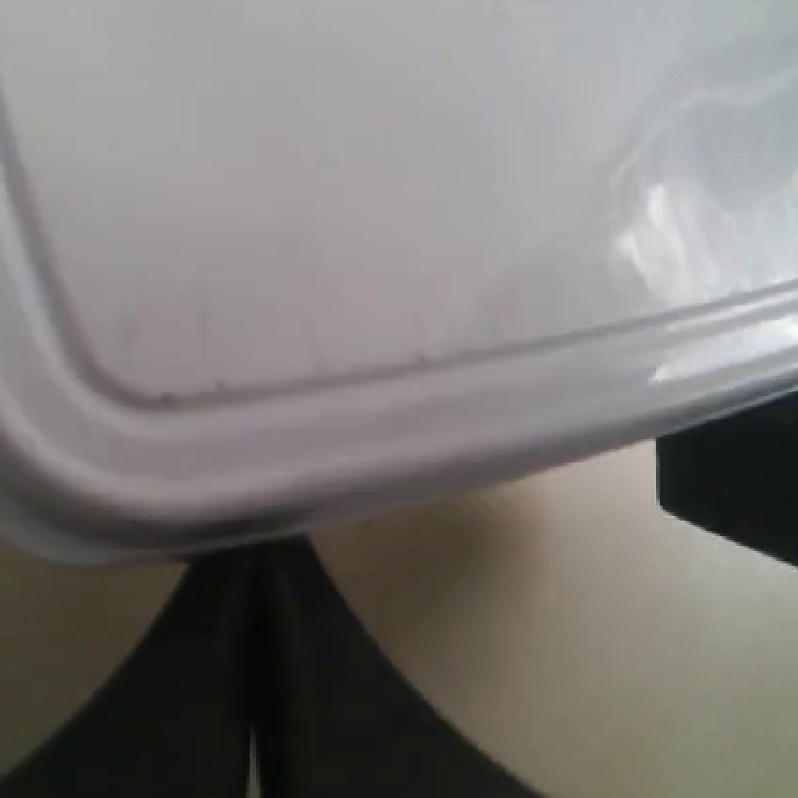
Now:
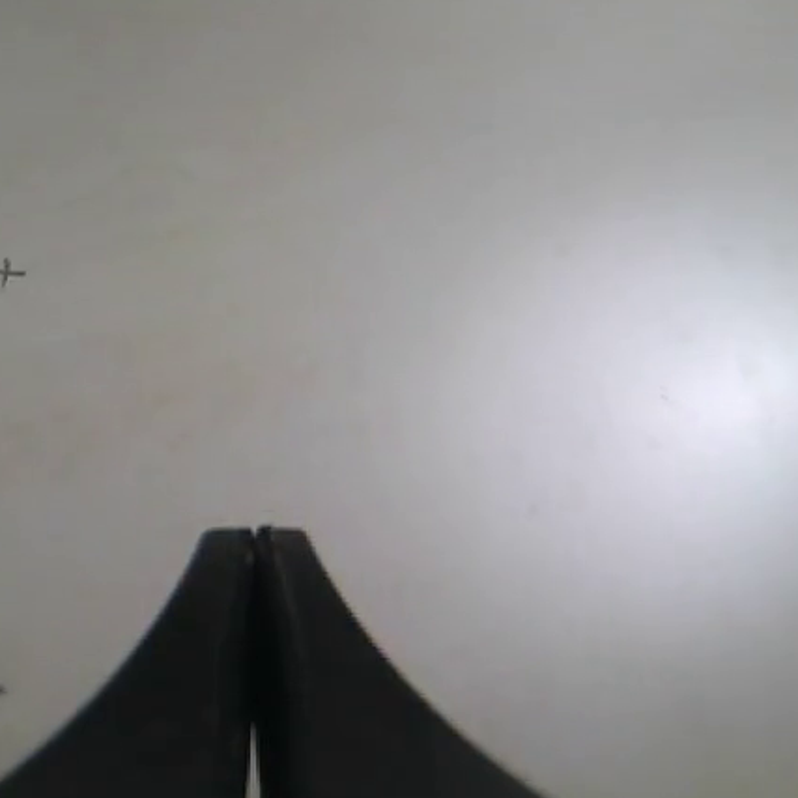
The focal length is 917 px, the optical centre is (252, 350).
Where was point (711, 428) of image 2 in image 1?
out of view
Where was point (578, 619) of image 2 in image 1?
out of view
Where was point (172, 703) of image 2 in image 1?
on the gripper
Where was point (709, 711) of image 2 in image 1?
out of view
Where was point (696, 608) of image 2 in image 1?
out of view
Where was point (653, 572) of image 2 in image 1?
out of view
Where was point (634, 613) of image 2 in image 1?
out of view
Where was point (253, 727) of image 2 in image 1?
on the gripper
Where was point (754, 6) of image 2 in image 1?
out of view
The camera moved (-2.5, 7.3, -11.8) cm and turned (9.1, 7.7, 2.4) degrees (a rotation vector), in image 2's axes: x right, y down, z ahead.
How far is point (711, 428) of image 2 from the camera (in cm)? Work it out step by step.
Match in image 1: out of view, so can't triangulate
Depth by eye ≈ 36.0 cm
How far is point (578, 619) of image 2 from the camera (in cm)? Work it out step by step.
Match in image 1: out of view, so can't triangulate
Depth by eye ≈ 29.1 cm
